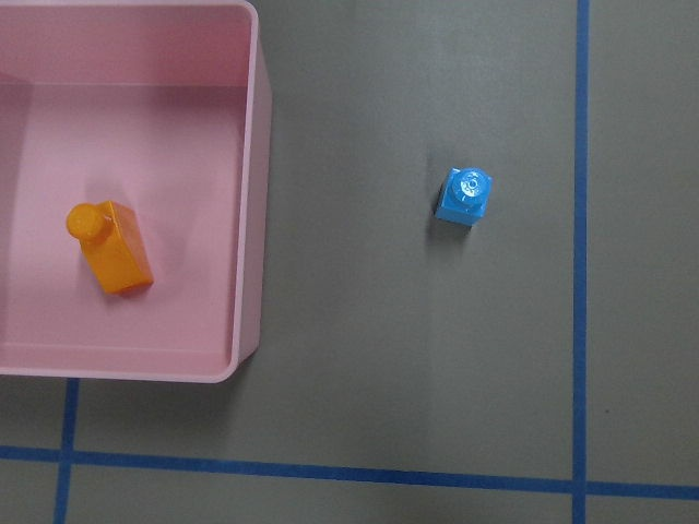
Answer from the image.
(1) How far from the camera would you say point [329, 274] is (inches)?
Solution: About 15.9 inches
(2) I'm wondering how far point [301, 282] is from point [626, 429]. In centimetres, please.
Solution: About 27.3 centimetres
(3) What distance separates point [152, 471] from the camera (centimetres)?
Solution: About 38.6 centimetres
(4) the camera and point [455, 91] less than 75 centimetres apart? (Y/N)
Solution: Y
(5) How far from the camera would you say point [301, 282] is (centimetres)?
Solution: About 40.3 centimetres
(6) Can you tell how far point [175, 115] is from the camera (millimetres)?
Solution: About 423 millimetres
